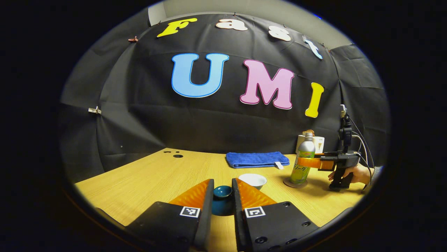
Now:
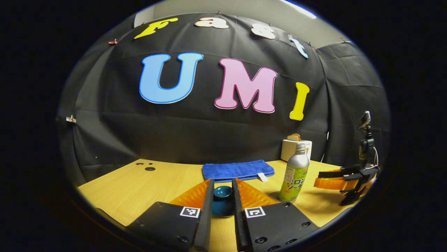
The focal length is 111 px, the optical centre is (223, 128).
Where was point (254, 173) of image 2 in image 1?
[271, 161]
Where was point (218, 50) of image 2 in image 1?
[241, 52]
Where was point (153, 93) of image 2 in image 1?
[185, 88]
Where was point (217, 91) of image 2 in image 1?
[242, 88]
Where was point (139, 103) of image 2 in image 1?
[170, 96]
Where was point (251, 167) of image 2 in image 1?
[269, 156]
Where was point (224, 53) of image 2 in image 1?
[246, 54]
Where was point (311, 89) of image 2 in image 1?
[325, 89]
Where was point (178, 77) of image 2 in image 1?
[208, 75]
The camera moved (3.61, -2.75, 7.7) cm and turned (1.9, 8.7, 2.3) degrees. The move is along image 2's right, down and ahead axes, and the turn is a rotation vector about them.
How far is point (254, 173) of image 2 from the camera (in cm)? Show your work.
Same point in image 1: (271, 161)
Lens distortion: too large to triangulate
Depth ≈ 43.4 cm
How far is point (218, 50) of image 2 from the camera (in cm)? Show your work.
Same point in image 1: (241, 52)
Lens distortion: too large to triangulate
Depth ≈ 48.6 cm
